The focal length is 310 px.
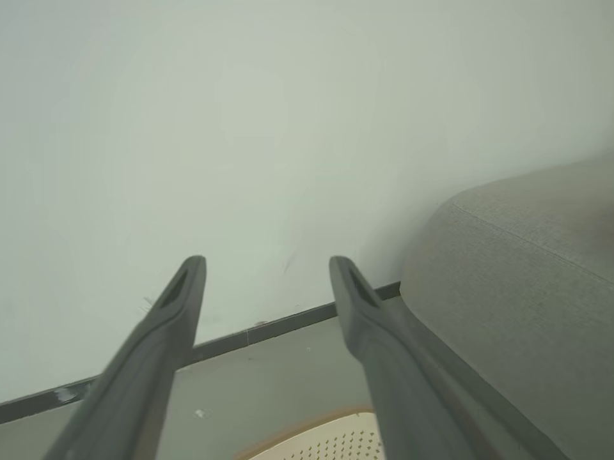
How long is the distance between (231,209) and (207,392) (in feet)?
1.14

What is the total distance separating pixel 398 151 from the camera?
583mm

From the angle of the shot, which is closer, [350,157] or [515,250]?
[515,250]

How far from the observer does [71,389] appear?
0.51 m

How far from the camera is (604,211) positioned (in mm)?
429

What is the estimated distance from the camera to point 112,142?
371 millimetres

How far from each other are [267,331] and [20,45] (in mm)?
600

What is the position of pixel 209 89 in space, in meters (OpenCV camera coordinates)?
(-0.128, -0.186, 0.394)

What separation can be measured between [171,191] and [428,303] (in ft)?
1.52

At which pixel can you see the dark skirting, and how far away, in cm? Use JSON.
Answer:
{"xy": [281, 325], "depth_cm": 66.6}

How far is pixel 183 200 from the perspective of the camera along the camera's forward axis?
0.45 meters

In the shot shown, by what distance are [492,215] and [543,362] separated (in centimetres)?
19.8

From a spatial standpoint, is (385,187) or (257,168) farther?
(385,187)

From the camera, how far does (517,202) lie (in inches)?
18.79

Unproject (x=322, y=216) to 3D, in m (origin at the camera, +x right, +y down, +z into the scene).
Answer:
(0.028, -0.025, 0.579)

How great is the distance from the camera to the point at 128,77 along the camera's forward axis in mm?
346

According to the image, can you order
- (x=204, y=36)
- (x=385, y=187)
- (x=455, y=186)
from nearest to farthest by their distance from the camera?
1. (x=204, y=36)
2. (x=385, y=187)
3. (x=455, y=186)

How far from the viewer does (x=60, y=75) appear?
1.029 feet

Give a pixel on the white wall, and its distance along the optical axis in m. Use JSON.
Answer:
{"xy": [249, 128], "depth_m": 0.442}
